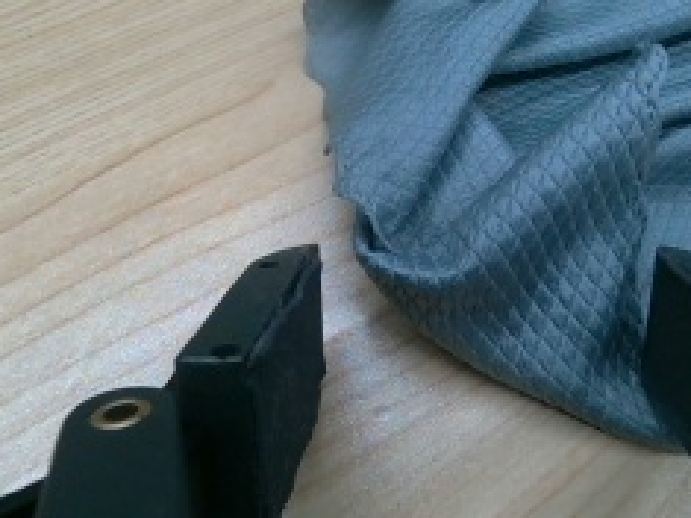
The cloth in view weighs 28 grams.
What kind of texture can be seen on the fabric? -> It has a raised, diamond-like scale pattern.
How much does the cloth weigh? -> The cloth weighs 28 grams.
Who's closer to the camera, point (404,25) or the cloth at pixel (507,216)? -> Looks like the cloth at pixel (507,216).
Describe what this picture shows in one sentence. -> A crumpled blue-grey cloth lies on a light wooden surface, with black gripper fingers in the foreground.
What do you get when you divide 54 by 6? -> You get 9.
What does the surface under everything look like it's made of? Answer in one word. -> Wood
